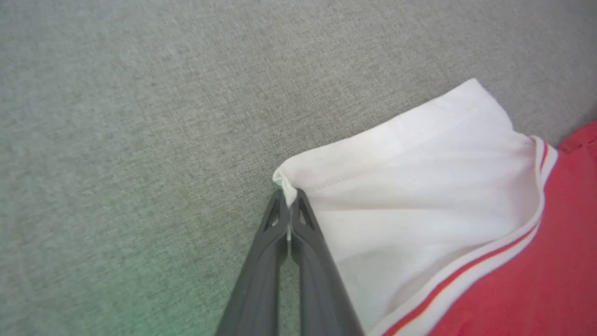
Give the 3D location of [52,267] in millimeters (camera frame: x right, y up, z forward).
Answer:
(-94, -41, 83)

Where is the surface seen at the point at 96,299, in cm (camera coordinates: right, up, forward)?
(-7.6, -5.2, 8.3)

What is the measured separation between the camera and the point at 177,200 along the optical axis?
0.10 metres

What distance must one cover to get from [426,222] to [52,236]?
0.546 ft

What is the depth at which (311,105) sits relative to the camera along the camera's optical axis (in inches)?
4.81

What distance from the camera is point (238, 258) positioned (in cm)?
9.6

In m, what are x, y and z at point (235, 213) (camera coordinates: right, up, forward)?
(-0.027, -0.023, 0.100)

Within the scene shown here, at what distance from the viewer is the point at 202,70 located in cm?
11.8

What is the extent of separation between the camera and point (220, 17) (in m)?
0.13

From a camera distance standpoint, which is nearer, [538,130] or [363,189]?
[363,189]

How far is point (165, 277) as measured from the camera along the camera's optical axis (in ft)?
0.29

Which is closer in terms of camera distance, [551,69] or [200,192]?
[200,192]

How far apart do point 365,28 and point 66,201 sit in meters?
0.18

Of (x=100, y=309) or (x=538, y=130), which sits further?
(x=538, y=130)

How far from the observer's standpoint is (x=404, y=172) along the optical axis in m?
0.12

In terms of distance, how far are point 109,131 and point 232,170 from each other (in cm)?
5.7

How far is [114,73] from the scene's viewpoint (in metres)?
0.11

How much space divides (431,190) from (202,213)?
11.6 cm

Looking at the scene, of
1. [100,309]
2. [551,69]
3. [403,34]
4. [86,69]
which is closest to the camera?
[100,309]

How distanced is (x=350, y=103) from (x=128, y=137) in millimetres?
109

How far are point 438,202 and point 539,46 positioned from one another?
18.3 cm

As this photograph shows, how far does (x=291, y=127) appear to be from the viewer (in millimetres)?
117

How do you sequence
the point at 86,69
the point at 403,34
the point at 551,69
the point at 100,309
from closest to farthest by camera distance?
the point at 100,309 < the point at 86,69 < the point at 403,34 < the point at 551,69
